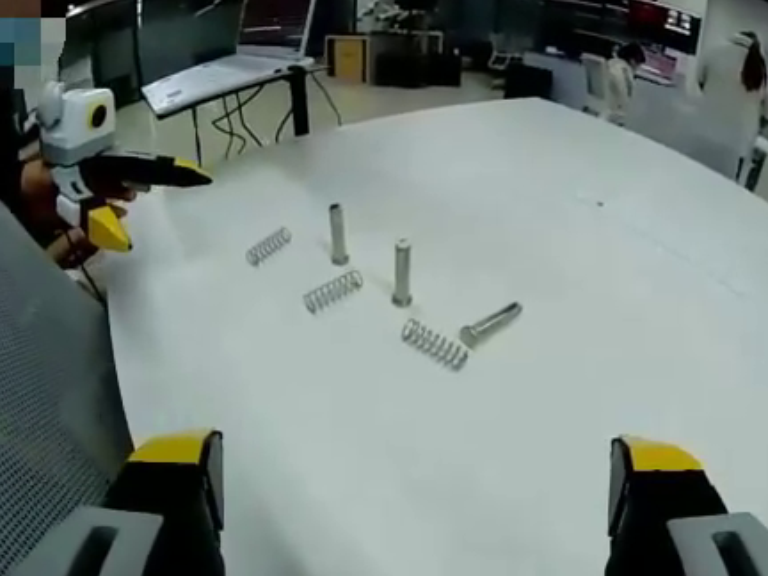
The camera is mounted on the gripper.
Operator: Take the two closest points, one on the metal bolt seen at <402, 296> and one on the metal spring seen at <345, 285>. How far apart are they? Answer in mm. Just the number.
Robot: 38
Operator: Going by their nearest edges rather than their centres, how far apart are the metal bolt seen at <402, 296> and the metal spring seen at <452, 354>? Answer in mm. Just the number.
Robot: 18
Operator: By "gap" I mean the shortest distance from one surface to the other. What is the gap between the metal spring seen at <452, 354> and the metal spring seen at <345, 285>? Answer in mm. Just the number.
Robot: 60
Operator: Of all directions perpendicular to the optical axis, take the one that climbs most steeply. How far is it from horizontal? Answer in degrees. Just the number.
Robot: 49
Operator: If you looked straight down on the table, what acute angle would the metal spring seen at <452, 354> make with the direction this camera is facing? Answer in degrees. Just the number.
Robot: 50
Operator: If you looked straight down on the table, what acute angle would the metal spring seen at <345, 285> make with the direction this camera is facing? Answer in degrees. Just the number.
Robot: 50
